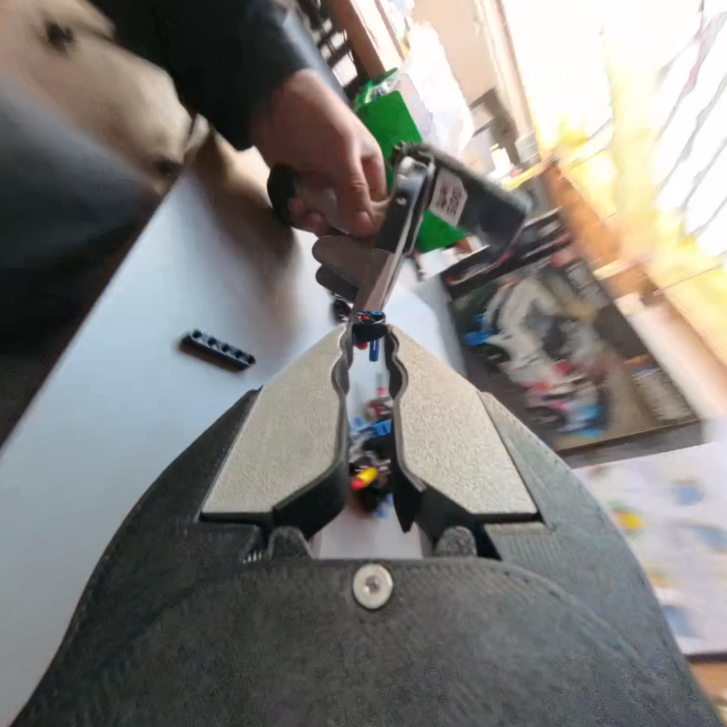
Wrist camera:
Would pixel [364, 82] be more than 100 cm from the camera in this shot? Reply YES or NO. NO
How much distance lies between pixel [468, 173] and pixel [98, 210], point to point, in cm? Looks like 32.3 cm.
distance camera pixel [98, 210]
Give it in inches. About 11.8 in from the camera.
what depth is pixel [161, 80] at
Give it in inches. The depth is 49.5 in.
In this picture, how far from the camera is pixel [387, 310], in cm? That's 40.3 cm.
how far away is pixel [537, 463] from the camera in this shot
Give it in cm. 7.4 cm, roughly.
